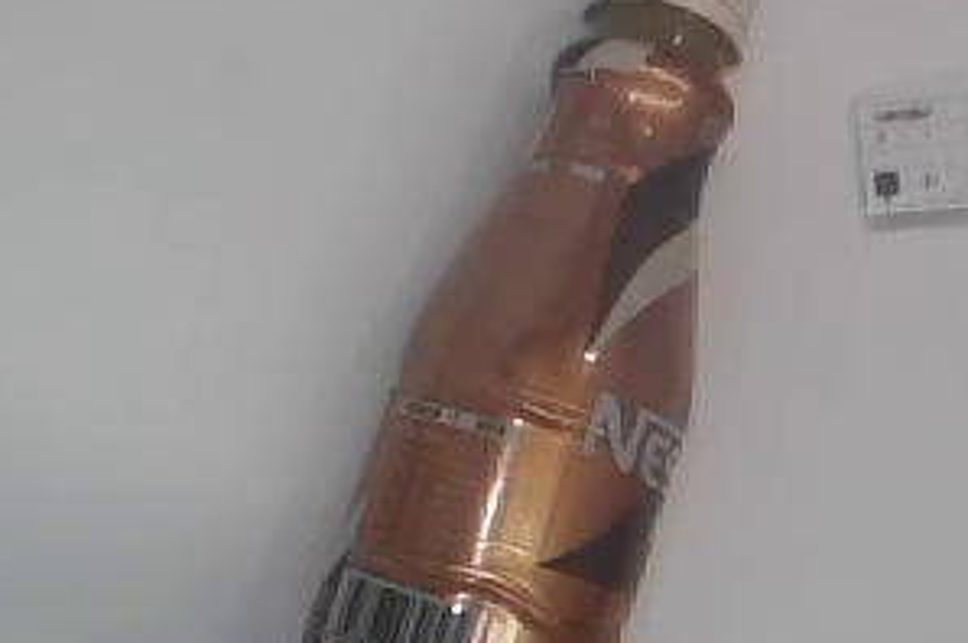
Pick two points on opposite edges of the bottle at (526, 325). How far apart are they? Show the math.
Physical span ~ 5.1 cm
Edges: (432, 292), (689, 384)
Span in the image = sqrt((689 - 432)**2 + (384 - 292)**2) = 273 px
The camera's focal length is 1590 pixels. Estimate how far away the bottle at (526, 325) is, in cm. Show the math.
Distance = focal length * physical span / span in the image = 1590 * 5.1 / 273 = 29.7 cm
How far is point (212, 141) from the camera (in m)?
0.336
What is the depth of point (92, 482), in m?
0.327
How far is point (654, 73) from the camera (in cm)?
30.3
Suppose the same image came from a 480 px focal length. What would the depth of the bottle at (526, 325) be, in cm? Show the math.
Distance = focal length * physical span / span in the image = 480 * 5.1 / 273 = 9.0 cm
